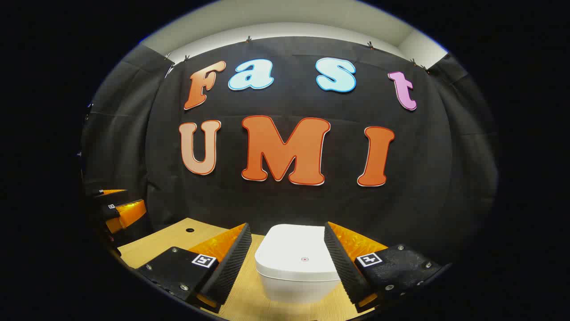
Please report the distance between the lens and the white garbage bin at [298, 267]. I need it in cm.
19.4
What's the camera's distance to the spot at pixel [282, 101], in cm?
53.1
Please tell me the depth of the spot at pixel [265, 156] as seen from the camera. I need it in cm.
57.5
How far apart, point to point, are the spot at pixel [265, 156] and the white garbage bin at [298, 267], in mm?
469
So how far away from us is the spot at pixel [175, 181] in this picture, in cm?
68.9
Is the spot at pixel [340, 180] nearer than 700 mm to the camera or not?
yes
